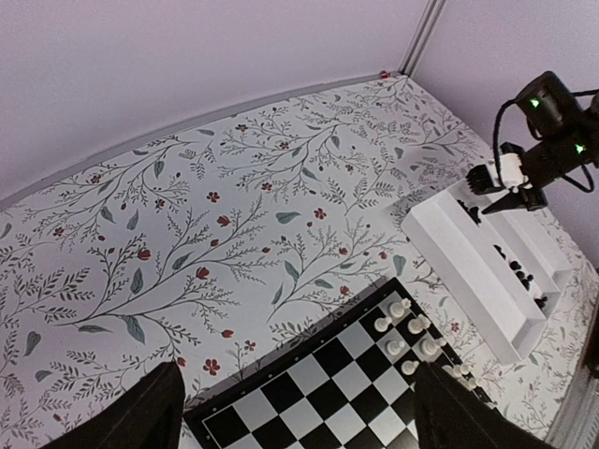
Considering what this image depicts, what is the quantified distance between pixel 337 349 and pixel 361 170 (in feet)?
0.926

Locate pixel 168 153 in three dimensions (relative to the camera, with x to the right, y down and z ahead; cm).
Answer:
(-18.6, -9.6, 43.0)

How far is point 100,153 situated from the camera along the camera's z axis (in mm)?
413

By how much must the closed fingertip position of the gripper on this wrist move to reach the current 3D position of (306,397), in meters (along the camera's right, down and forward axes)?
(0.009, 0.118, 0.182)

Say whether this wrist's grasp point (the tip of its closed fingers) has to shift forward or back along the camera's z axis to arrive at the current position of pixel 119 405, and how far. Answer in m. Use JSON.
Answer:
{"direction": "back", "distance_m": 0.031}

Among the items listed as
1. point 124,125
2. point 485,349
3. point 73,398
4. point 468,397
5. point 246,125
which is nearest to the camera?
point 468,397

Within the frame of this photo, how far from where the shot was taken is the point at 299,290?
35.6 centimetres

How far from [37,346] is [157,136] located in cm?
33.8

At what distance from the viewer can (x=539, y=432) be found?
28.9 cm

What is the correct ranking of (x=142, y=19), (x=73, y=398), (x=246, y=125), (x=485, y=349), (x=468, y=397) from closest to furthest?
(x=468, y=397)
(x=73, y=398)
(x=142, y=19)
(x=485, y=349)
(x=246, y=125)

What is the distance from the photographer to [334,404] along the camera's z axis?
0.275m

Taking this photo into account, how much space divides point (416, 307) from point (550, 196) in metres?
0.521

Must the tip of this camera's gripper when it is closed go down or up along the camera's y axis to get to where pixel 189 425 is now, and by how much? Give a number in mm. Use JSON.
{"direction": "down", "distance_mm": 135}

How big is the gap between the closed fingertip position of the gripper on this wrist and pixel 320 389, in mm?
222

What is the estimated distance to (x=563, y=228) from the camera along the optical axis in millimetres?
540

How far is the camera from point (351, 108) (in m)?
0.584

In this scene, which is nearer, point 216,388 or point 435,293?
point 216,388

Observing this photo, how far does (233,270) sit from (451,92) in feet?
2.296

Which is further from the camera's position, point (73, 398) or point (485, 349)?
point (485, 349)

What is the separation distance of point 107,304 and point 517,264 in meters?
0.590

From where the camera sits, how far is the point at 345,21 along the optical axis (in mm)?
532

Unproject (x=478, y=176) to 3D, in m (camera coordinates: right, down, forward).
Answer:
(0.228, -0.055, 0.353)

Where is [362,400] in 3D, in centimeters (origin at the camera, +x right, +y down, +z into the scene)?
(6.6, 18.1, 28.1)

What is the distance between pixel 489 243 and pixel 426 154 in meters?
0.211

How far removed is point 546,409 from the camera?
310mm

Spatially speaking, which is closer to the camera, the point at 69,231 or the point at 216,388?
the point at 216,388

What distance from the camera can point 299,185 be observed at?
1.457ft
